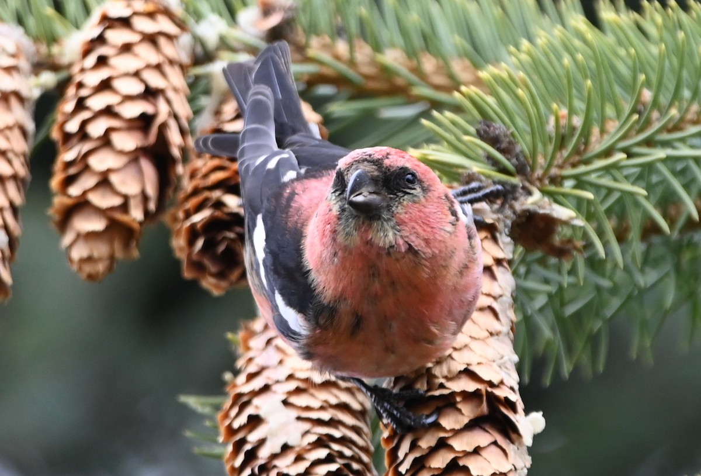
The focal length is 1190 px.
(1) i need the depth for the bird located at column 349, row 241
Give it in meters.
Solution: 0.297 meters
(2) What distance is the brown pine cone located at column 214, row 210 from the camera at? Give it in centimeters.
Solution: 31.6 centimeters
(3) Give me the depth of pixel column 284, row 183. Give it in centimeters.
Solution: 33.7 centimeters
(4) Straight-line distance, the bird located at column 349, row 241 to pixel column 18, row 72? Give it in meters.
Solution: 0.101 meters
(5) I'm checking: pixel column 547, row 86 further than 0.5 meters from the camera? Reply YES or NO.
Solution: NO
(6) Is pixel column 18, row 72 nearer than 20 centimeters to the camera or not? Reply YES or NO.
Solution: NO
